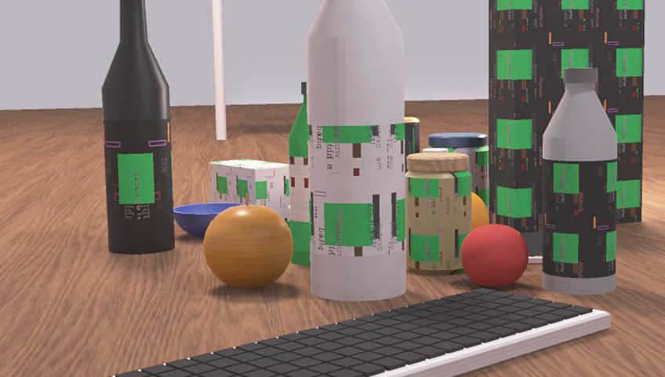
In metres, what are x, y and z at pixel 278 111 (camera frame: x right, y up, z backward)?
(-0.234, 0.333, -4.709)

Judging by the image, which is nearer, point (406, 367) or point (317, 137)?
point (406, 367)

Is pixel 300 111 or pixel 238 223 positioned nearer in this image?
pixel 238 223

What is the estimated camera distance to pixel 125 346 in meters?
0.815

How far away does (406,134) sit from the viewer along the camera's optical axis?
4.670 ft

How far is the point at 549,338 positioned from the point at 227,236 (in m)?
0.329

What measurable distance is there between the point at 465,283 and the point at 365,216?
14.0 centimetres

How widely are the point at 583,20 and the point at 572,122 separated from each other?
401 mm

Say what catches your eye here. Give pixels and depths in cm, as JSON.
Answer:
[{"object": "bottle", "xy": [579, 192], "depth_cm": 95.4}, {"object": "keyboard", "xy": [404, 341], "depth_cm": 75.2}]

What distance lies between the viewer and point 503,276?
98.0 centimetres

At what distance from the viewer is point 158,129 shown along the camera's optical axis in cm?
121.0

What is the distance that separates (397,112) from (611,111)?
1.598 feet

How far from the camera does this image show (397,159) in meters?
0.960

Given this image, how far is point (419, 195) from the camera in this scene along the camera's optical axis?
105.6cm

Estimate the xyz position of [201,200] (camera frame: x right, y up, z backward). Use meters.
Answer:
(-0.205, -0.019, -1.683)

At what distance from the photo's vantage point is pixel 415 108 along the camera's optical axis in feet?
15.639

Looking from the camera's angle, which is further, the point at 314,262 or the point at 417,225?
the point at 417,225

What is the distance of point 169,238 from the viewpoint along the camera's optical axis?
4.051ft
